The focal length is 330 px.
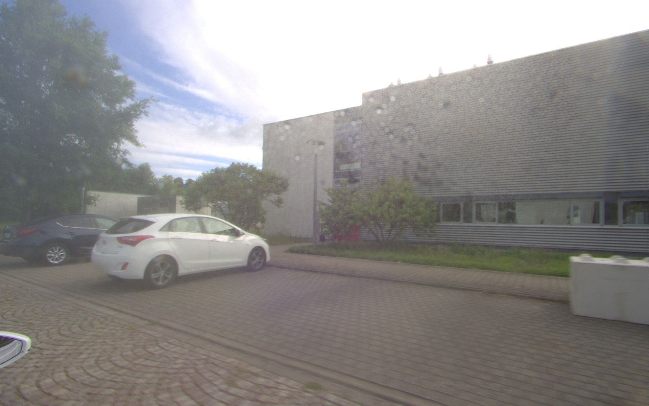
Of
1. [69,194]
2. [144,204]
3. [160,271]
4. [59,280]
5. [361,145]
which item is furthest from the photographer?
[144,204]

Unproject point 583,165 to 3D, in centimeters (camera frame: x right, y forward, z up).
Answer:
(1079, 1382, 175)

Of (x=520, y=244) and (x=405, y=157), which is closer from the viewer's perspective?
(x=520, y=244)

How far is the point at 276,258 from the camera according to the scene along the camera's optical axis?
10865 millimetres

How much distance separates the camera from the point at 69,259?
10.6 m

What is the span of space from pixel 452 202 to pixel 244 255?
11923 millimetres

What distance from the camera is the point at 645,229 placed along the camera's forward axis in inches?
500

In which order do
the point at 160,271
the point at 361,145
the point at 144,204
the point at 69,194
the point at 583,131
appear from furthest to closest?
the point at 144,204
the point at 361,145
the point at 69,194
the point at 583,131
the point at 160,271

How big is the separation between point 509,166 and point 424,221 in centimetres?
525

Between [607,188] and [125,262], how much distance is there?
55.2 ft

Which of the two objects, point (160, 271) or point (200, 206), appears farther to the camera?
point (200, 206)

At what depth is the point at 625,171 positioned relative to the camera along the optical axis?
516 inches

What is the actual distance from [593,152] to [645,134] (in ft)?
5.37

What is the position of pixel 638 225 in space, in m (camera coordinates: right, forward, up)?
(13.75, 14.57, -0.70)

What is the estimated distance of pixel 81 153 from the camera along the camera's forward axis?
1541 centimetres

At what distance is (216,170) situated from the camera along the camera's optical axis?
15528 mm

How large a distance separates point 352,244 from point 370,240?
37.6 inches

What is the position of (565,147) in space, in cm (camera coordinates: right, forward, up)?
(1027, 1420, 255)

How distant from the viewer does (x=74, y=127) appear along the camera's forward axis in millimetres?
15402

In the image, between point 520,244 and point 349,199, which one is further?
point 520,244

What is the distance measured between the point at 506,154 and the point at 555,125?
212 cm

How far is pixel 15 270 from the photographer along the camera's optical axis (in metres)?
8.39

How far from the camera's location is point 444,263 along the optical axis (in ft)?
32.0
